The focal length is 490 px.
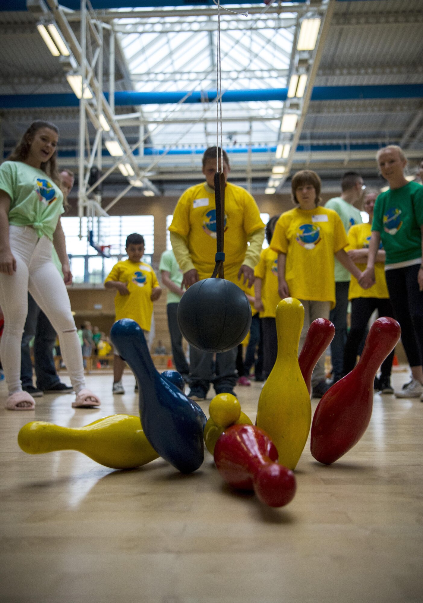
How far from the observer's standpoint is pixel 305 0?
725 cm

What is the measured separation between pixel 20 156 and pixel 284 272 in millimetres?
1735

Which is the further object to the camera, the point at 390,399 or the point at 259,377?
the point at 259,377

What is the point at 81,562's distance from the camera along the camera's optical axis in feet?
2.10

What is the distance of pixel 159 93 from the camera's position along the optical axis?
30.8 feet

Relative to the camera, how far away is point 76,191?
16562mm

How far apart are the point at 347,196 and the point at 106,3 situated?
4.72 m

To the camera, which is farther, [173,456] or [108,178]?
[108,178]

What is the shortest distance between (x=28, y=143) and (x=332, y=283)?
6.49 ft

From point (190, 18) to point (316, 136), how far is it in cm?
536

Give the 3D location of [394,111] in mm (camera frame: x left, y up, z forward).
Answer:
(-4147, 4321, 11086)

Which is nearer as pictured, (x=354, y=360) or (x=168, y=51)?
(x=354, y=360)

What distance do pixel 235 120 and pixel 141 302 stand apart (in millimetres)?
6750

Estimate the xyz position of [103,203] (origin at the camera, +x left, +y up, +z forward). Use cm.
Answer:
(376, 343, 1703)

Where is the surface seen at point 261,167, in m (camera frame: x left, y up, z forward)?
(-1.30, 3.51, 12.80)

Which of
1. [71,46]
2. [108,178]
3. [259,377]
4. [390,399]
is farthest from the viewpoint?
[108,178]

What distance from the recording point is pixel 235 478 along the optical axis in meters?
0.92

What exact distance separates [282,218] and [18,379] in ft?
6.18

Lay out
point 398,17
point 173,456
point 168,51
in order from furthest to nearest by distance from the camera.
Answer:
point 168,51
point 398,17
point 173,456

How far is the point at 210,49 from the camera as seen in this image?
1079 cm

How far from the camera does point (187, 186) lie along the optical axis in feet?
53.9

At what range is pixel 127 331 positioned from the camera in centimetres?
104

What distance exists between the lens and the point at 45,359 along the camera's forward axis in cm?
398
